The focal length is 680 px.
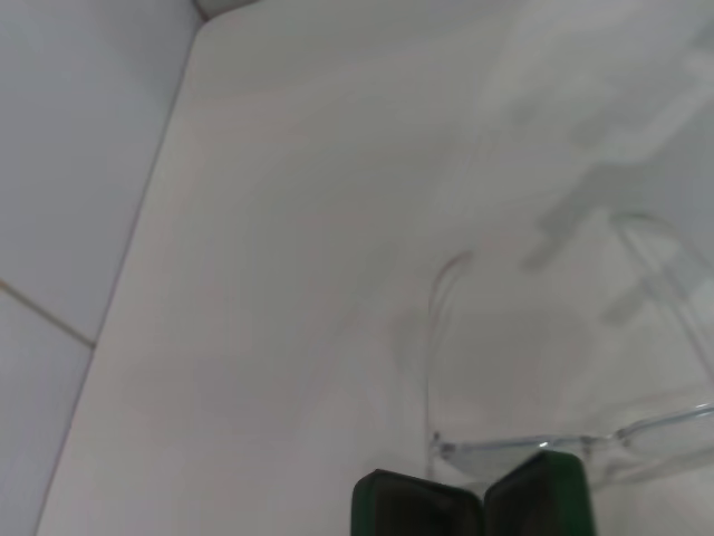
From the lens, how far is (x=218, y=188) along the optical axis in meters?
0.549

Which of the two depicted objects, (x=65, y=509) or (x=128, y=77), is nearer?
(x=65, y=509)

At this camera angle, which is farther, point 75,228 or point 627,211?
point 75,228

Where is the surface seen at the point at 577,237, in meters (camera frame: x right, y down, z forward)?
(0.130, -0.019, 0.390)

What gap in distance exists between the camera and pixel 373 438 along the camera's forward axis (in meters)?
0.372

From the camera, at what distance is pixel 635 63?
0.444m

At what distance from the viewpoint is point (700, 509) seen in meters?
0.291

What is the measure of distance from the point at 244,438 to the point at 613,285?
0.226 meters

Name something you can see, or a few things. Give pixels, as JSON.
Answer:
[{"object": "clear glasses", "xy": [513, 446]}]

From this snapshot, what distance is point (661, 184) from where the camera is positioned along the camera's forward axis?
1.269ft

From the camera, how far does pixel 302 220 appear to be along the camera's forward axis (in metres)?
0.489

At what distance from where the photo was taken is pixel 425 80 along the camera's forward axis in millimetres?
519

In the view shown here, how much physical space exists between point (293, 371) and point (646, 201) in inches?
8.95

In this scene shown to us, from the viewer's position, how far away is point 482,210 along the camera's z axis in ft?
1.404

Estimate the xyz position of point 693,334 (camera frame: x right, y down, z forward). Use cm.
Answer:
(16.7, 3.1, 33.4)

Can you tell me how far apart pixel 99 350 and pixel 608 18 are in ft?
1.414

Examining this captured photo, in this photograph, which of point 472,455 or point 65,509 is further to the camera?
point 65,509

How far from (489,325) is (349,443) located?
4.00 inches
